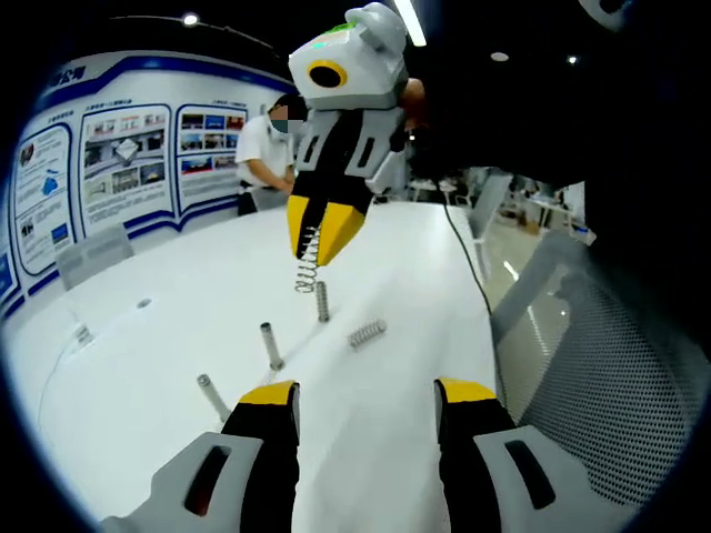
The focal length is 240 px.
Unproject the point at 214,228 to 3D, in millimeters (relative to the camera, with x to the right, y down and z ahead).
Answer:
(-697, -210, 942)

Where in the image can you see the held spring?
(308, 268)

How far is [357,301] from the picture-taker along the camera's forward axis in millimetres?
370

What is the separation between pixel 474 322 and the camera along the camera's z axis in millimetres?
311

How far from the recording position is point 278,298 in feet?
1.23

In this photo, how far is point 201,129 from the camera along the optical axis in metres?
1.56

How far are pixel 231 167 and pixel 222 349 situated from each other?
2505mm

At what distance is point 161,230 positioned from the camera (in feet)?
4.90

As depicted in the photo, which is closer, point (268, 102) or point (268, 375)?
point (268, 375)

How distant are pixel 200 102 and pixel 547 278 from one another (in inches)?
106.50

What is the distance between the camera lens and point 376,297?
382 millimetres

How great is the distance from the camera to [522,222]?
484.6 cm

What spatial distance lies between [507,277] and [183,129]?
3583 mm

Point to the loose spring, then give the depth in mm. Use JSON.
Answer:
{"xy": [367, 331], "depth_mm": 283}

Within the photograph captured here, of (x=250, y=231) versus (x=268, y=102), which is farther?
(x=268, y=102)

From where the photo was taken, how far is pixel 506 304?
299 mm

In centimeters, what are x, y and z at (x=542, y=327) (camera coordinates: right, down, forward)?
(22.3, 6.7, 22.4)

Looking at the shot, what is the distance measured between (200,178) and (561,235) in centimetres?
253.3
